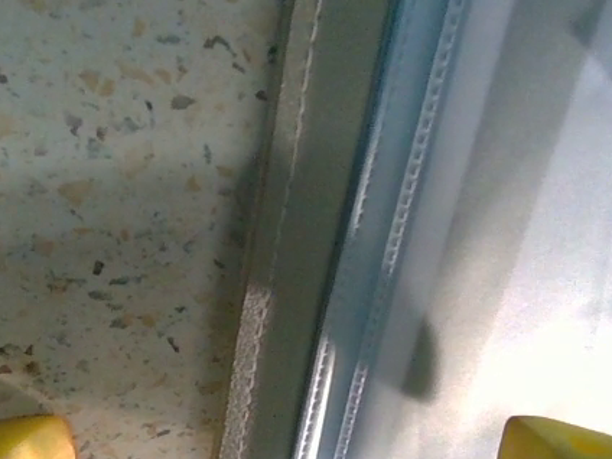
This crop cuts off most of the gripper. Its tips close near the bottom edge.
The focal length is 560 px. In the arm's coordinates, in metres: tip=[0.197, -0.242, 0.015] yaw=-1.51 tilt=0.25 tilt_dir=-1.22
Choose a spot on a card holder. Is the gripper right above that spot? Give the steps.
Card holder: at (546, 192)
Going straight down, the gripper lands at: (279, 445)
Error right in the image ≈ 0.039 m
Error up in the image ≈ 0.043 m
Image right, in the arm's axes = (cos(yaw), sin(yaw)) = (cos(-1.51), sin(-1.51)) = (0.061, -0.998)
Image up, in the arm's axes = (-sin(yaw), cos(yaw)) = (0.998, 0.061)
Move = error right × image right + error up × image up = 0.039 × (0.061, -0.998) + 0.043 × (0.998, 0.061) = (0.045, -0.036) m
Goal = tip + move = (0.197, -0.242) + (0.045, -0.036) = (0.242, -0.278) m
Length of the move = √(0.045² + (-0.036)²) = 0.058 m
Lined up (within 0.02 m)? 0.058 ≥ 0.02, so no
